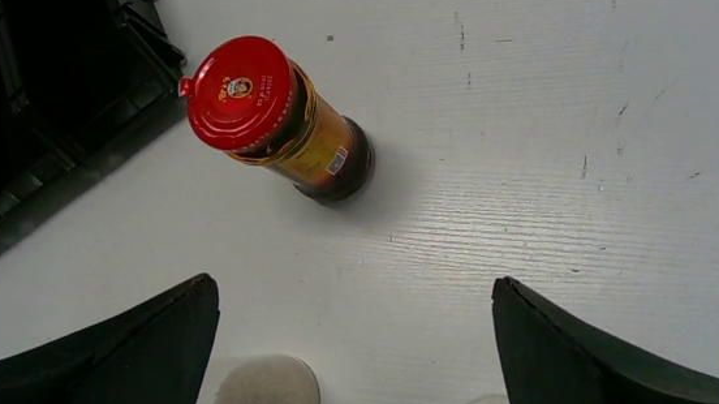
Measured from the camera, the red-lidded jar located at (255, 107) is 26.7 centimetres away.
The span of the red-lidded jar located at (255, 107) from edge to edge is 5.8 centimetres.
